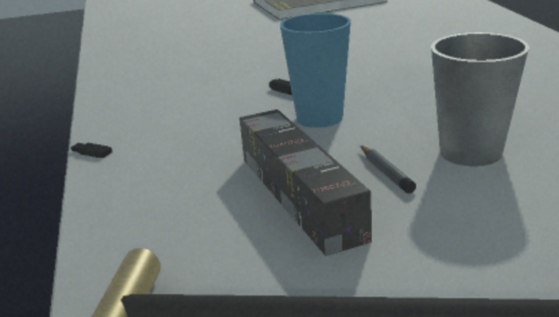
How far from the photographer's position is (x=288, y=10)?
1.099 m

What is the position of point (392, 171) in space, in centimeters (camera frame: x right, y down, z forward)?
(9.8, 1.2, 58.2)

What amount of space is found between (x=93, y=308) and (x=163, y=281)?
0.169 feet

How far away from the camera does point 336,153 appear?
0.648 m

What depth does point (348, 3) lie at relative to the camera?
3.703ft

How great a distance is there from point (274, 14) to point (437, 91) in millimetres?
574

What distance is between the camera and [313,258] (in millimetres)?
492

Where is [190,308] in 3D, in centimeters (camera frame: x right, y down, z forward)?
(-5.5, 9.2, 41.2)

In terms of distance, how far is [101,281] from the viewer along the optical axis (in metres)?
0.486

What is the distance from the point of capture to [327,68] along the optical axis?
2.201 ft

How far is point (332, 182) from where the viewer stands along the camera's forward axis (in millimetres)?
498

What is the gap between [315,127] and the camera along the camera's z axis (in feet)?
2.312

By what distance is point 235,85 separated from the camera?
0.838m

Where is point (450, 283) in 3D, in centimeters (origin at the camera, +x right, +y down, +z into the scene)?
(11.7, 8.5, 45.2)
